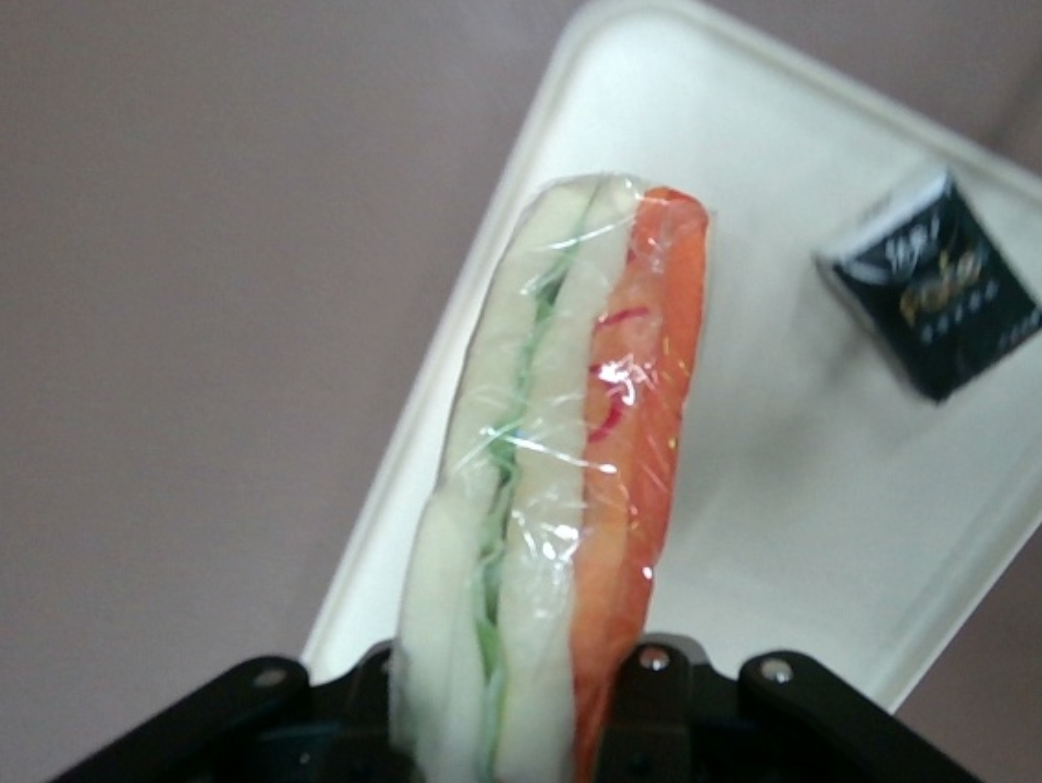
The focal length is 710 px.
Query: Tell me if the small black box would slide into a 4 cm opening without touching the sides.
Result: no
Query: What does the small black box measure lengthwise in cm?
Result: 7.4 cm
